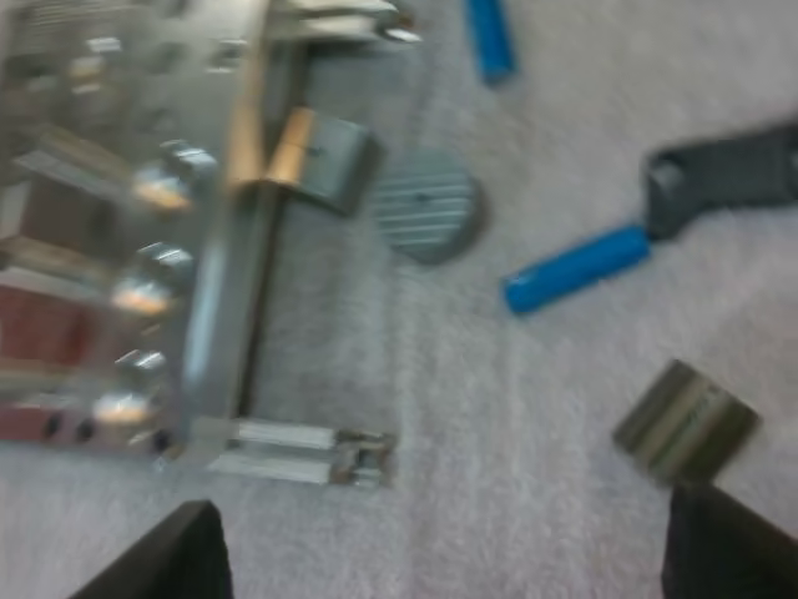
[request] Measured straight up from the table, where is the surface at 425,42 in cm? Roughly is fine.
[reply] 0 centimetres
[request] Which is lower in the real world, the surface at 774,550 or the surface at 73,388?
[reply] The surface at 73,388
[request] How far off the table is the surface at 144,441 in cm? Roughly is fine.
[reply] 6 centimetres
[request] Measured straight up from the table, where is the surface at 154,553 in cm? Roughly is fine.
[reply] 27 centimetres
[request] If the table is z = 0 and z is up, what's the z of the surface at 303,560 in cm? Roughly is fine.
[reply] 0 centimetres
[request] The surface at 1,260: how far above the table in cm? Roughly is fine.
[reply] 10 centimetres
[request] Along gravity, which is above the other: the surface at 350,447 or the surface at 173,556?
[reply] The surface at 173,556
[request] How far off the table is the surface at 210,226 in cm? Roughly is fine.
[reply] 6 centimetres
